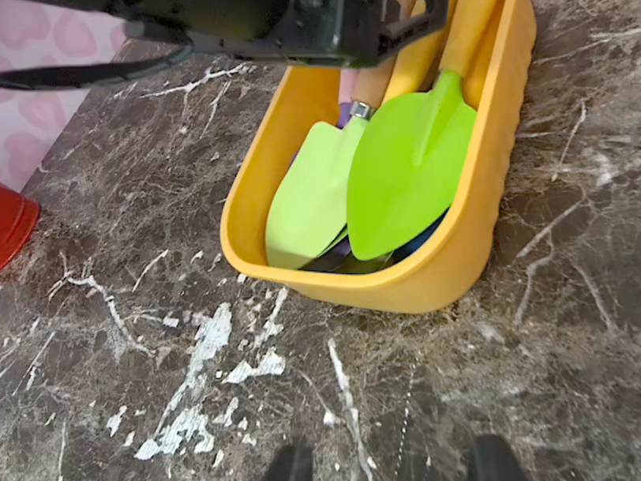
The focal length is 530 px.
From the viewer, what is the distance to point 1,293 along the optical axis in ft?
2.023

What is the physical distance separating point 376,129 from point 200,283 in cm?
19.5

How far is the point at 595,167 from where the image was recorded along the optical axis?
0.891 ft

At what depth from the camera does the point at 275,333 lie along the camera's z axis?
356mm

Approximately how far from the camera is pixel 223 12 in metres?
0.181

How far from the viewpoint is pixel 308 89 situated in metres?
0.375

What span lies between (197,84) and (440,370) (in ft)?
1.440

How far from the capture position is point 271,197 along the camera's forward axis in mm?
353

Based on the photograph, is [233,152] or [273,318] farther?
[233,152]

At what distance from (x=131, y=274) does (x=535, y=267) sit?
13.76 inches

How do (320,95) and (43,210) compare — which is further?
(43,210)

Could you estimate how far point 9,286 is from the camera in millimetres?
616

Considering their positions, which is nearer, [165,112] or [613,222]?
[613,222]

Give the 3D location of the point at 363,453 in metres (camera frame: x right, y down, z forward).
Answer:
(0.024, 0.099, 0.283)

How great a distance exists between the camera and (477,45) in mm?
290

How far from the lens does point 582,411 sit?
0.229 m

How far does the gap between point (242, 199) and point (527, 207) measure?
0.173 metres

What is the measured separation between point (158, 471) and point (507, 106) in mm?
297

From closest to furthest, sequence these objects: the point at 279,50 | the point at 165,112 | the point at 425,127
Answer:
the point at 279,50 < the point at 425,127 < the point at 165,112

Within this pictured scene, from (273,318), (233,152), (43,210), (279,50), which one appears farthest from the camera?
(43,210)

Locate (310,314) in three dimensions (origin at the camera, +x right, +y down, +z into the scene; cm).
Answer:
(-0.4, 4.2, 34.6)

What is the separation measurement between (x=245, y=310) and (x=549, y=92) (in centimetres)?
24.4

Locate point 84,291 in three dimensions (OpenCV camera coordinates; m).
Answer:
(-0.210, 0.039, 0.519)
